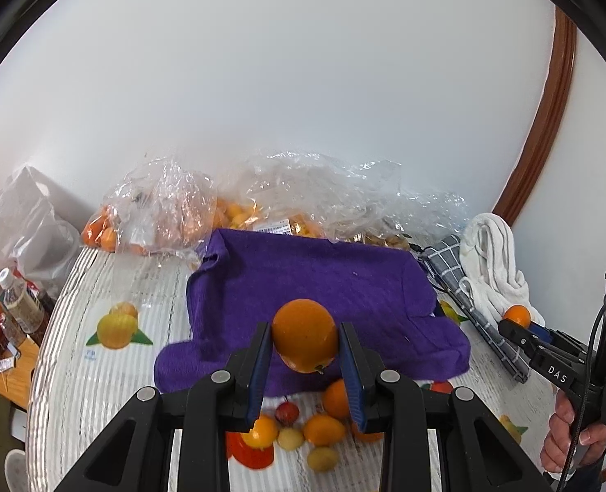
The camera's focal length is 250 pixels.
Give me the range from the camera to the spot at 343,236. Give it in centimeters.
40.8 cm.
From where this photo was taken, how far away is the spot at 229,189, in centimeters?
About 38.5 cm from the camera.
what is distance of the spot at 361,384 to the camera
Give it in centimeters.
Roughly 6.8 cm from the viewpoint.
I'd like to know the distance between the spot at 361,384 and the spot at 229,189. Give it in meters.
About 0.369 m apart.
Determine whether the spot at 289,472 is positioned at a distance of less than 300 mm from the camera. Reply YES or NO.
YES
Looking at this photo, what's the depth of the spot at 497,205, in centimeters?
Its depth is about 57.3 cm.
